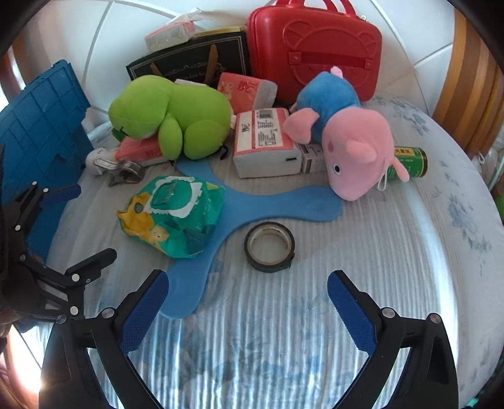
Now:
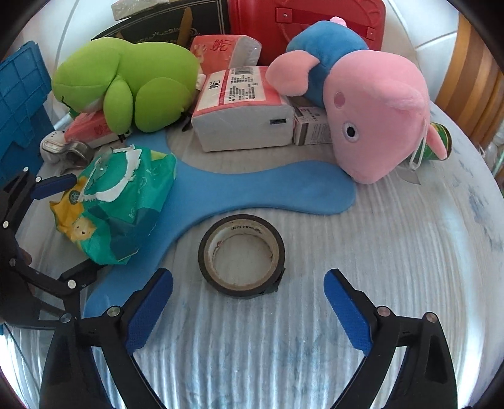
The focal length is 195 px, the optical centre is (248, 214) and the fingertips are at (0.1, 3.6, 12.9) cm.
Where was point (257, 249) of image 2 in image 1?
[278, 242]
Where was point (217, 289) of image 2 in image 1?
[254, 266]
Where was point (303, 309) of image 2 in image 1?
[306, 279]
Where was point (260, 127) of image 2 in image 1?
[279, 163]
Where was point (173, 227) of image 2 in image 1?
[224, 231]
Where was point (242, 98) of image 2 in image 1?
[267, 144]
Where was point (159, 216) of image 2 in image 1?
[216, 226]
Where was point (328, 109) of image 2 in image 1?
[324, 151]
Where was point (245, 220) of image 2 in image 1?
[271, 225]
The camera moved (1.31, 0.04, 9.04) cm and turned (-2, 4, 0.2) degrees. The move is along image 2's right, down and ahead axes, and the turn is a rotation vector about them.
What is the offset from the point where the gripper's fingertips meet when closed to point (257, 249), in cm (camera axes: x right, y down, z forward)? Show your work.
In image 1: (278, 242)
Lens distortion: small
Corrected for the turn = (278, 242) rotated by (2, -4, -0.2) degrees = (264, 235)
Disparity in y = 235 - 249 = -14 px
Pixels from centre = 235 - 214 = 21 px
Depth = (focal length × move down - pixels from centre × move ahead) / disparity = (195 × 0.04 - 21 × 9.04) / (-14) = (7.8 - 189.84) / (-14) = -182.04 / (-14) = 13.0 cm
Right of the camera = (x - centre x) × depth / focal length = (257 - 248) × 13.0 / 195 = 0.6 cm
Down from the camera = (y - centre y) × depth / focal length = (249 - 214) × 13.0 / 195 = 2.3 cm
From the fingertips = (right, down, depth) - fingertips = (0.6, 2.3, 13.0) - (0.1, 3.6, 12.9) = (0.5, -1.3, 0.1) cm
If I closed now, would that point be between the fingertips? maybe
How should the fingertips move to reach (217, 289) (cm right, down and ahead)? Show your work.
In image 1: (254, 266)
Lens distortion: too large to triangulate
Depth ≈ 11.3 cm
Right of the camera ≈ -1.9 cm
Down from the camera ≈ 4.6 cm
From the fingertips = (right, down, depth) - fingertips = (-1.9, 4.6, 11.3) - (0.1, 3.6, 12.9) = (-2.0, 1.0, -1.6) cm
If I closed now, would that point be between the fingertips? maybe
